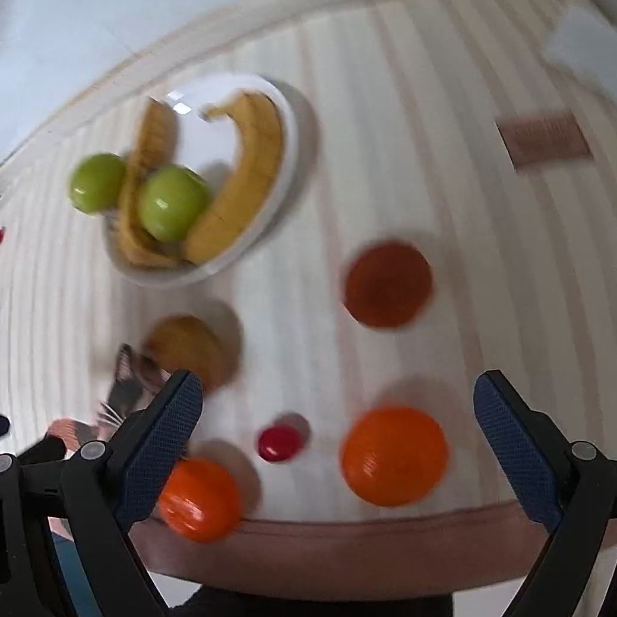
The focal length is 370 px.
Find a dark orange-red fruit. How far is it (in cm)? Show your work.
Pixel: (388, 284)
Endpoints: (356, 319), (419, 251)
Size in pixels = sqrt((419 - 356)^2 + (319 - 251)^2) = 93 px
Real size: about 5.2 cm
Depth = focal length * real size / size in pixels = 370 * 5.2 / 93 = 20.7 cm
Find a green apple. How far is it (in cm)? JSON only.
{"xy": [173, 202], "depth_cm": 24.8}
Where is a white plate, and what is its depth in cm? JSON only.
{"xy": [293, 131], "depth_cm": 26.1}
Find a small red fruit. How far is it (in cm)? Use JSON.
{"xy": [280, 443], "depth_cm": 21.7}
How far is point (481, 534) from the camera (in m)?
0.18
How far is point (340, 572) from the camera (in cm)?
19.9
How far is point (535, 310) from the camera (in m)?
0.21
